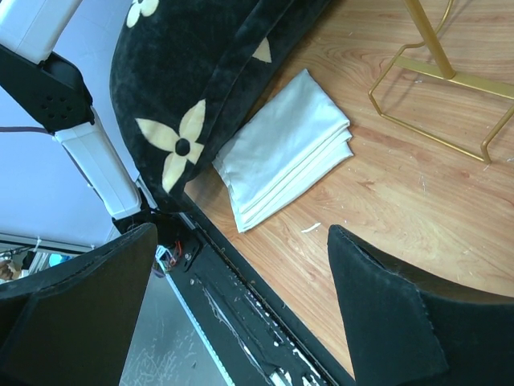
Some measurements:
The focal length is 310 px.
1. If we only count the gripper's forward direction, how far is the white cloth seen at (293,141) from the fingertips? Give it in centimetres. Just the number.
30.8
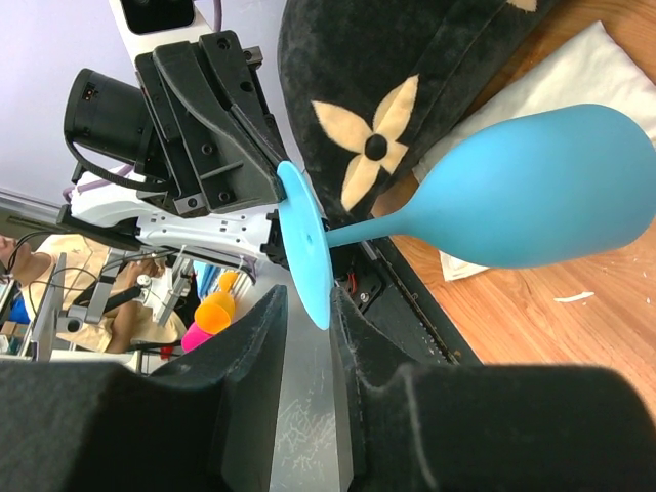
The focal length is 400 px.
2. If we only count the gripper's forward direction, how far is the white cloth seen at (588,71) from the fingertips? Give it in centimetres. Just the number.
29.8
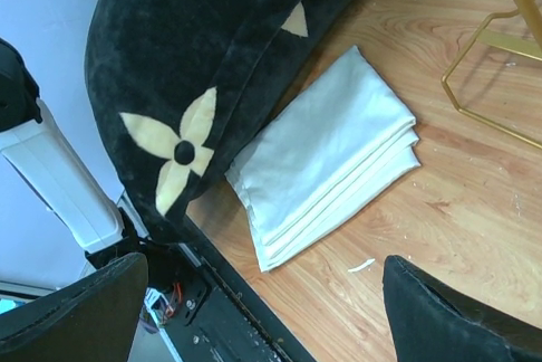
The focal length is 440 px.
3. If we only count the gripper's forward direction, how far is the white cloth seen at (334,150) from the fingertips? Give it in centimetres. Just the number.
30.1
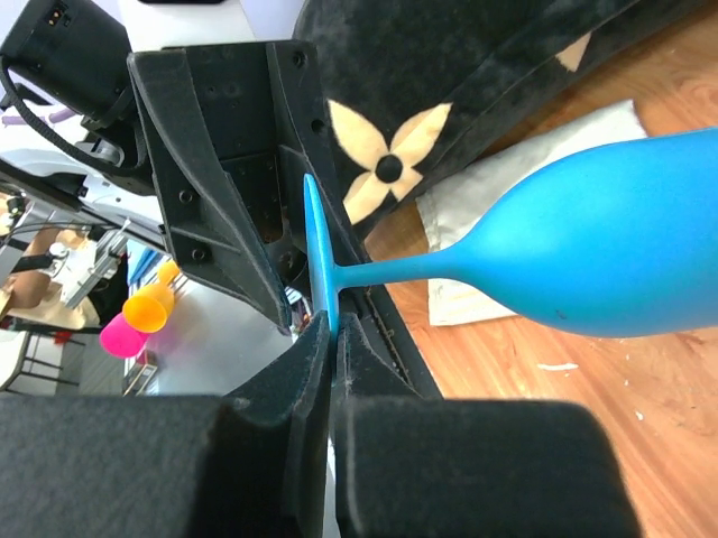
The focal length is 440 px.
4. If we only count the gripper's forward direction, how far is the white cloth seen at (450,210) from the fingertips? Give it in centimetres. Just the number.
29.5
